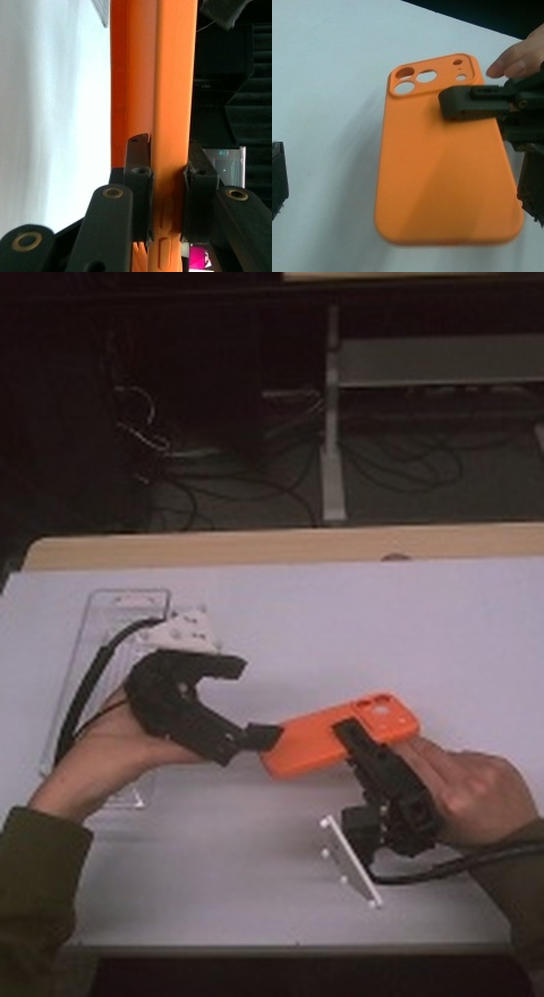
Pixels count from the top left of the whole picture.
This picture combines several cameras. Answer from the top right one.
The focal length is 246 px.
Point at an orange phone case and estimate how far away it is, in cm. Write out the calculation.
Pixel: (441, 153)
Edges: (381, 149), (504, 149)
Apparent span = 504 − 381 = 123 px
Actual span ≈ 7.0 cm
Depth = focal length × actual span ÷ apparent span = 246 × 7.0 ÷ 123 = 14.0 cm
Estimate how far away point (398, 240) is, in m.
0.118
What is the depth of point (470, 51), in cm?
38.9
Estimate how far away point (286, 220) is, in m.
0.199
